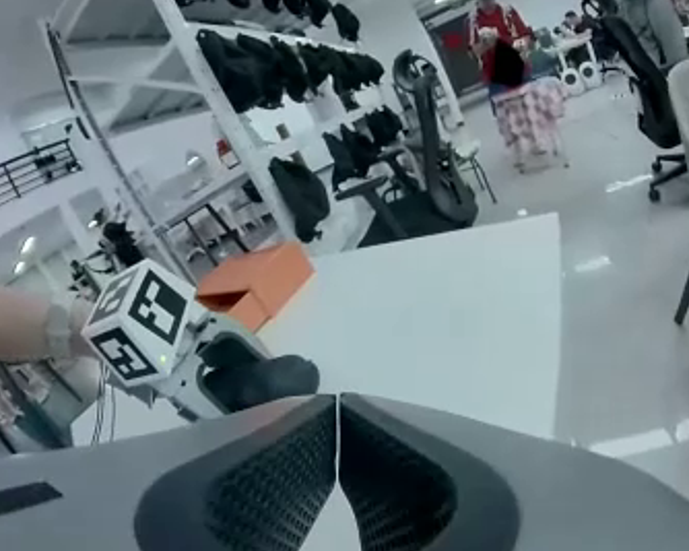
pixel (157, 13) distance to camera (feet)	3.2
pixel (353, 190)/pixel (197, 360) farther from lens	pixel (353, 190)
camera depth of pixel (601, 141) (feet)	6.8
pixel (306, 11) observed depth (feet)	4.2
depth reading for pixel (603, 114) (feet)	8.0
